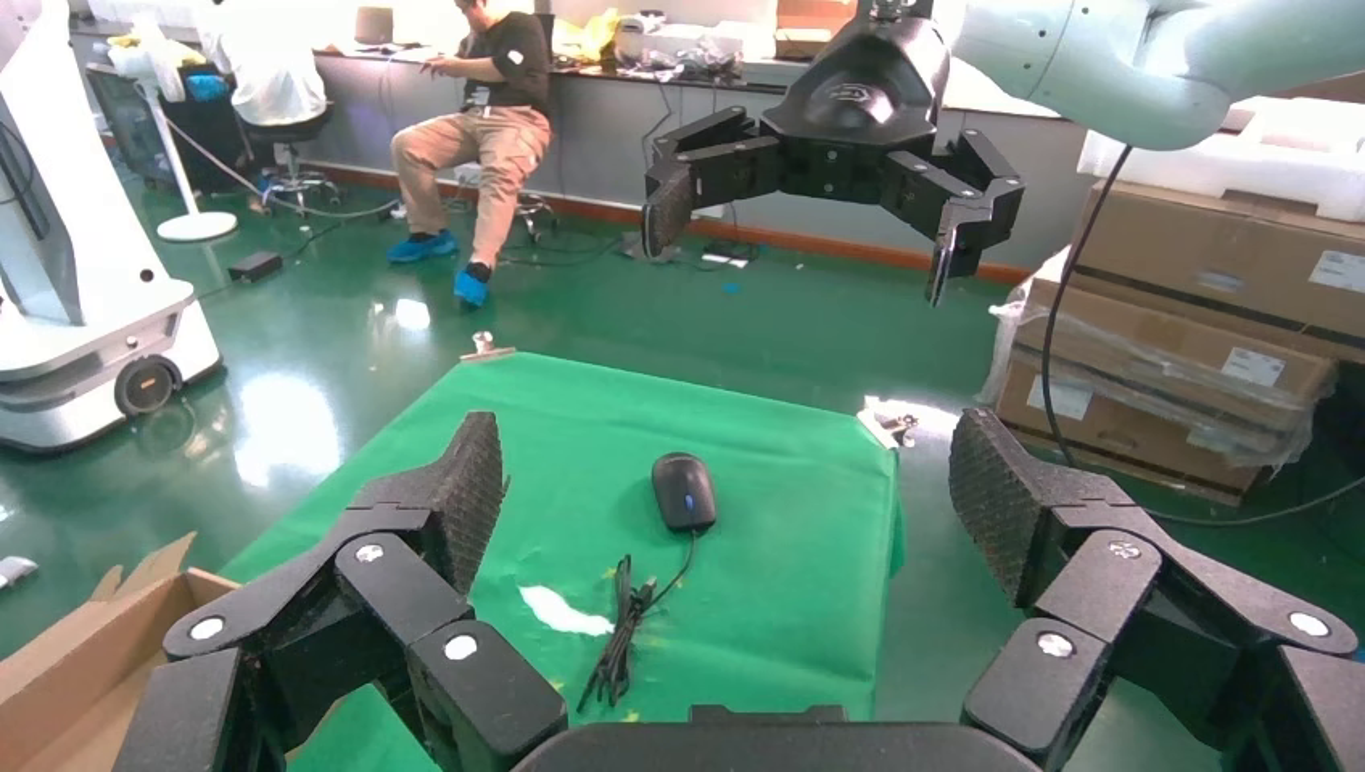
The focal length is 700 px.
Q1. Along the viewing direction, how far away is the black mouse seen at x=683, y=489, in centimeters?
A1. 70.9 cm.

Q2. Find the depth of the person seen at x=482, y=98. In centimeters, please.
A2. 282.9 cm.

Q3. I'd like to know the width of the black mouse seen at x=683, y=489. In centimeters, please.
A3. 5.7 cm.

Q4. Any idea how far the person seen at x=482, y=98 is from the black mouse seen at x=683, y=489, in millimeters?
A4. 2617 mm.

